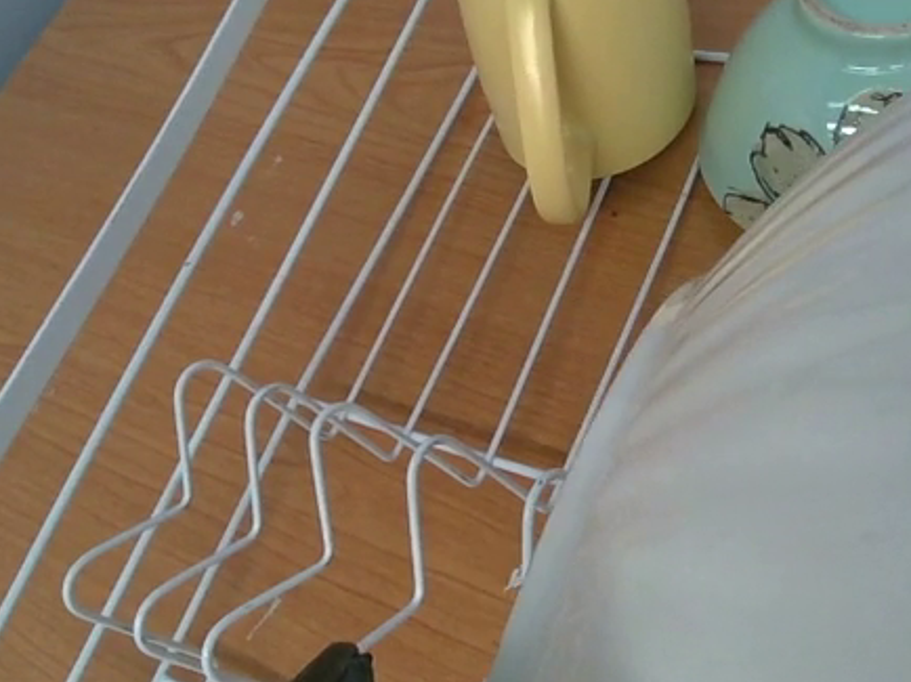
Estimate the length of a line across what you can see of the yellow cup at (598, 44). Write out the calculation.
Physical span ≈ 7.5 cm
Edges: (474, 64), (690, 30)
Span in pixels = √((690 - 474)² + (64 - 30)²) = 219 px
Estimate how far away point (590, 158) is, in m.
0.29
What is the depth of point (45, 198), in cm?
43.0
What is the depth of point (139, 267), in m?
0.39
